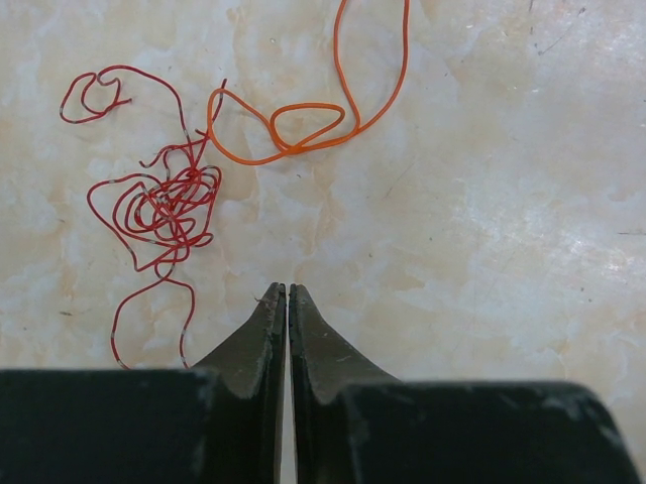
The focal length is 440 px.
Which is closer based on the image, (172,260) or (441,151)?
(441,151)

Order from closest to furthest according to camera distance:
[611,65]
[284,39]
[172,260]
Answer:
[611,65] < [284,39] < [172,260]

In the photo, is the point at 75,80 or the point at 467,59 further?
the point at 75,80

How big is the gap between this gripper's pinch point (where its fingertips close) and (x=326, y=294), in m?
0.07

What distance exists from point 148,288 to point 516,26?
0.22 meters

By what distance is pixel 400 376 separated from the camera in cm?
21.6

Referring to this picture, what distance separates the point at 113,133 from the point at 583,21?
0.23 m

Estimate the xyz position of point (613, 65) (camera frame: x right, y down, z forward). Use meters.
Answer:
(0.118, -0.073, 0.187)

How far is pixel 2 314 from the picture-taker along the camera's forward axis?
0.26 m

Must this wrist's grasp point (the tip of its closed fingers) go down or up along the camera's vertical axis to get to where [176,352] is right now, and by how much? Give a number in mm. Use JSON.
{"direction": "down", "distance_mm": 43}

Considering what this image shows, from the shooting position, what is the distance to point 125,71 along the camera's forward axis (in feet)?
0.75

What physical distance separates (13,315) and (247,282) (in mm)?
160

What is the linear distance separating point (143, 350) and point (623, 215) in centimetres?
24.5

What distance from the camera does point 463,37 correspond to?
0.643ft

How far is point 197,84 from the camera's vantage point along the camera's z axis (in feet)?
0.72

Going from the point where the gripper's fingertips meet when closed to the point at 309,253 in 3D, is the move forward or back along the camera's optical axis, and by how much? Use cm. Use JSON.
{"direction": "forward", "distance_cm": 7.0}

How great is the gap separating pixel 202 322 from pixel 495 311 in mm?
147

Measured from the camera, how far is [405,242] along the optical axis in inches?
8.24

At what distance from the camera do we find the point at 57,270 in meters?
0.25

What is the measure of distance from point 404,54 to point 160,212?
14.5 cm

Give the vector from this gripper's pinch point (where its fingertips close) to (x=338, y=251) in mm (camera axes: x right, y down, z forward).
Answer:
(19, -15, 67)

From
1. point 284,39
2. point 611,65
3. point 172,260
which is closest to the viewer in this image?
point 611,65

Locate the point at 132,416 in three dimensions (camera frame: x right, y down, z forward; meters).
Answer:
(-0.014, 0.013, 0.030)

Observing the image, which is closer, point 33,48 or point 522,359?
point 522,359

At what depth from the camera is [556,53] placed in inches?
7.48

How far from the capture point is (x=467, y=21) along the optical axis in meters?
0.20

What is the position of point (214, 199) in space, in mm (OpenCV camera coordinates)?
(-57, -22, 222)
